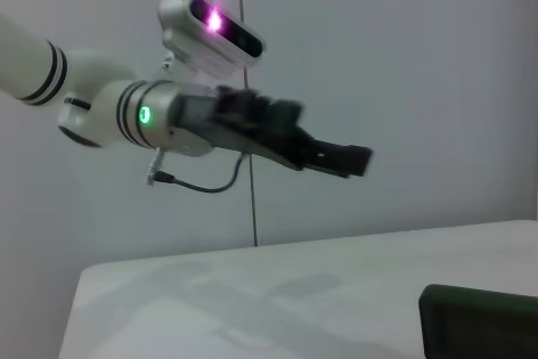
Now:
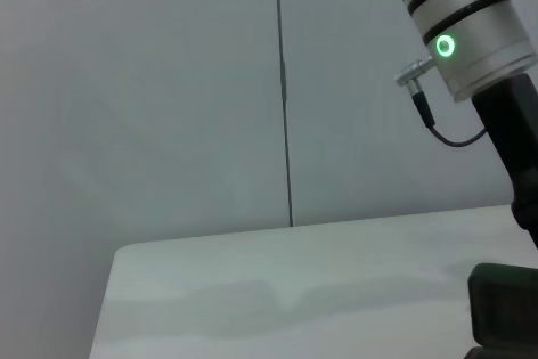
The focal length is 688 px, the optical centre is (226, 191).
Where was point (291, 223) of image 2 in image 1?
[255, 243]
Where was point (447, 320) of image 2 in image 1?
[401, 339]
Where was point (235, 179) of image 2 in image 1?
[200, 200]
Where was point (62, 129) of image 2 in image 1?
[28, 150]
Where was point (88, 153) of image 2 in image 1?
[55, 174]
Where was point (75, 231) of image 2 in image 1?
[41, 252]
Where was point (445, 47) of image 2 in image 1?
moved
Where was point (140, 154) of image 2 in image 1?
[107, 175]
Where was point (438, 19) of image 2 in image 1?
moved
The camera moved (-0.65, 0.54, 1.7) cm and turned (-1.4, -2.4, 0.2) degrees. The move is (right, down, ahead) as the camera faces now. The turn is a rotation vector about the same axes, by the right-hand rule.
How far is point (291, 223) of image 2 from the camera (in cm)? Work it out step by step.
Match in image 1: (255, 243)
Lens distortion: small
With the camera's turn undone = (255, 243) rotated by (1.4, 2.4, -0.2) degrees = (284, 226)
Shift in x = 284 - 291 = -7 px, too small to triangulate
Depth by eye ≈ 83.2 cm
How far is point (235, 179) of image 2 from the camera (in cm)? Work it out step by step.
Match in image 1: (200, 200)
Lens distortion: small
With the camera's turn undone = (200, 200) rotated by (1.4, 2.4, -0.2) degrees = (229, 183)
Shift in x = 229 - 235 = -6 px, too small to triangulate
Depth by eye ≈ 80.7 cm
